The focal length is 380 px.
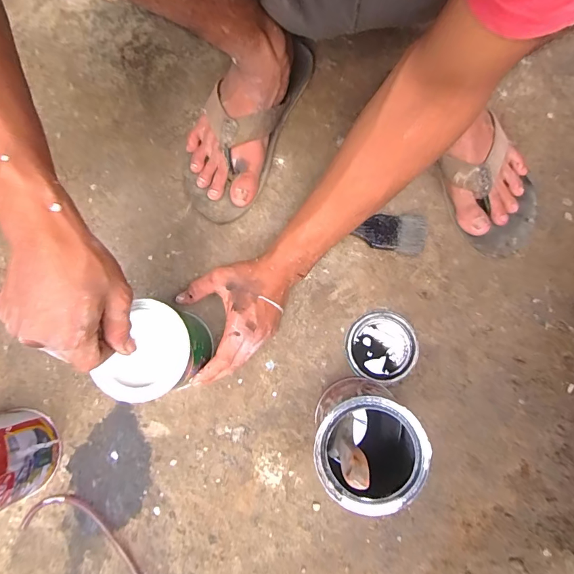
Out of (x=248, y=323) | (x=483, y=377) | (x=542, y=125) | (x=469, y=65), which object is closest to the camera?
(x=469, y=65)

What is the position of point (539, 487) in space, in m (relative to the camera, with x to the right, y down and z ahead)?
(0.309, 0.246, 0.470)

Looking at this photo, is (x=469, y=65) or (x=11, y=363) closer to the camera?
(x=469, y=65)

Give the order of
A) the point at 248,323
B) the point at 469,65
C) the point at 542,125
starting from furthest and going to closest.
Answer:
the point at 542,125 > the point at 248,323 > the point at 469,65

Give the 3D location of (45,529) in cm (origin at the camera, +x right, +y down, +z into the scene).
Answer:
(-29.1, 29.3, 46.3)

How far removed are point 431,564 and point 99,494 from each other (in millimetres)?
407

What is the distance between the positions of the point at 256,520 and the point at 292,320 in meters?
0.246

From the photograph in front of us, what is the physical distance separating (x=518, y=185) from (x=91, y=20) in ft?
2.208

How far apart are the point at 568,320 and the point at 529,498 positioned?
22.8 centimetres

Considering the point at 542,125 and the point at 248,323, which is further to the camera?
the point at 542,125

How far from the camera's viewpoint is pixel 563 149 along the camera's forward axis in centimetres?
54.8

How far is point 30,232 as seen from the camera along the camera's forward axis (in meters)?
0.284

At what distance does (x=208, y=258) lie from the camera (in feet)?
1.710

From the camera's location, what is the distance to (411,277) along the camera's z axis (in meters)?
0.511

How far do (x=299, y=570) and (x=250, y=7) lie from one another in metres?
0.620

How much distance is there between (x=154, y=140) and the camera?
553 mm

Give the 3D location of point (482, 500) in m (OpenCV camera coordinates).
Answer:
(0.237, 0.259, 0.466)

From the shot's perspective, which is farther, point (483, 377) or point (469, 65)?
point (483, 377)

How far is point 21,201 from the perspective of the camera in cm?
28.1

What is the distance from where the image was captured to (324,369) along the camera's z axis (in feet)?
1.622

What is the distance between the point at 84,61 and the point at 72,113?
0.086m

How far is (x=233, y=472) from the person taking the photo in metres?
0.475

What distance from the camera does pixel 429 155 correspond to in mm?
340
